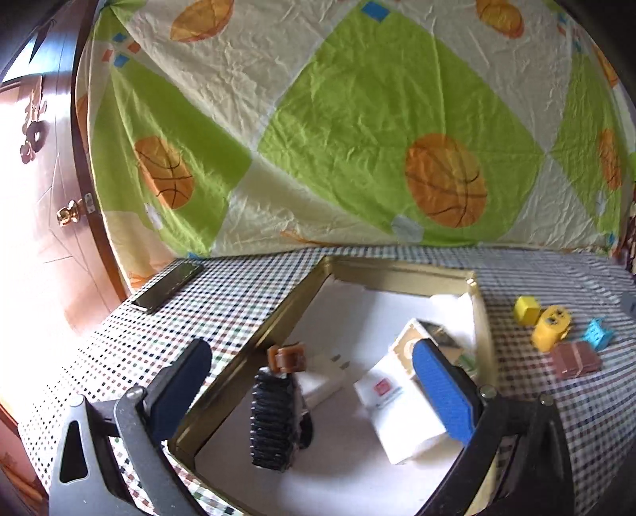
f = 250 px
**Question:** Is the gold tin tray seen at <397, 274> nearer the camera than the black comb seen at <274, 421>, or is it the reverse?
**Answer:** The black comb.

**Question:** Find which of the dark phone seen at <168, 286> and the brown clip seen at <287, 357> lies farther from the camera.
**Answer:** The dark phone.

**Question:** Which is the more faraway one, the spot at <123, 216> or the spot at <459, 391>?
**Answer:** The spot at <123, 216>.

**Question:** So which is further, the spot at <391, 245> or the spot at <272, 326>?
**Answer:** The spot at <391, 245>.

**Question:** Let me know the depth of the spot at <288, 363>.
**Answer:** 5.4 in.

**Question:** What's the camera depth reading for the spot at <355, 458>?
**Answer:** 5.2 in.

